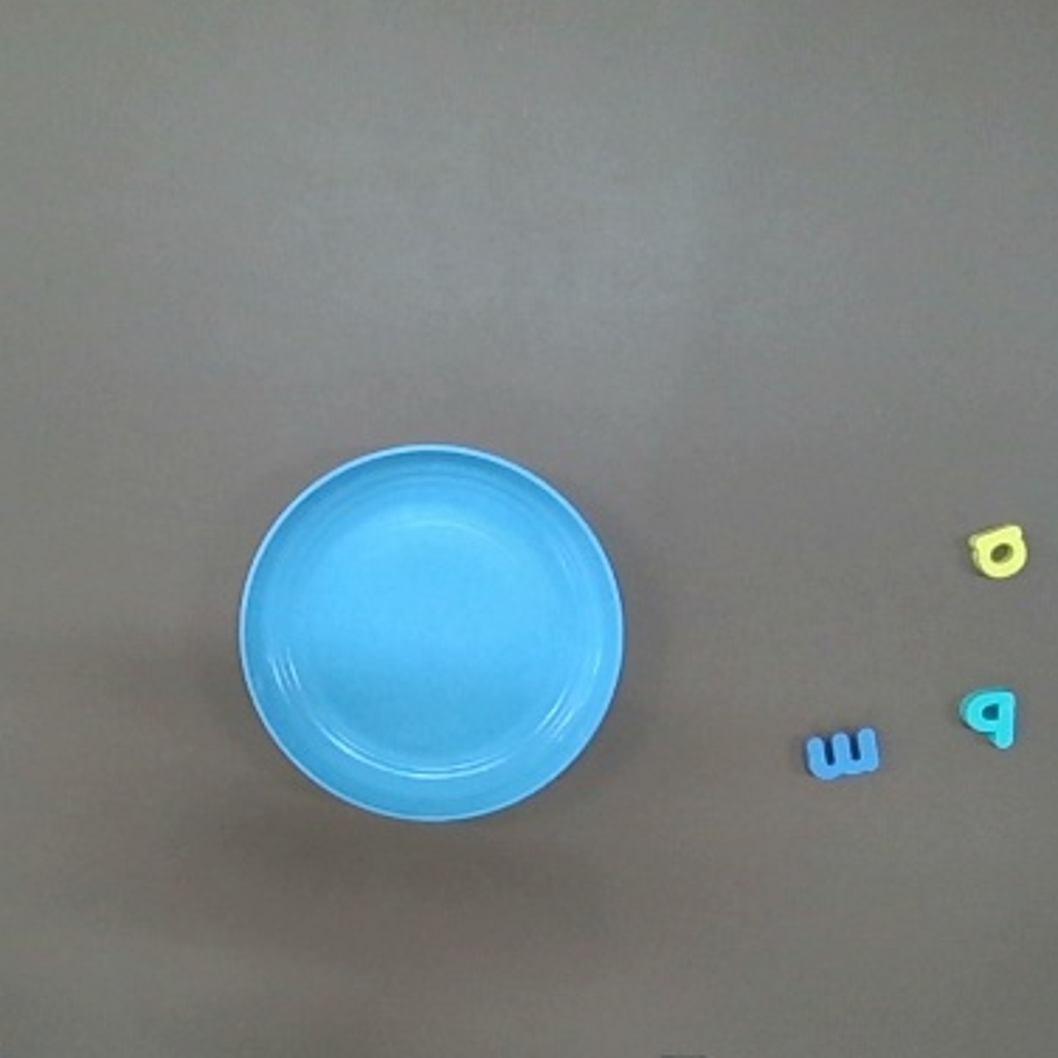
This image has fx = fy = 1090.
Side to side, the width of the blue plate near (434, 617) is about eight inches.
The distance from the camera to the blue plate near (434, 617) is twenty-three inches.
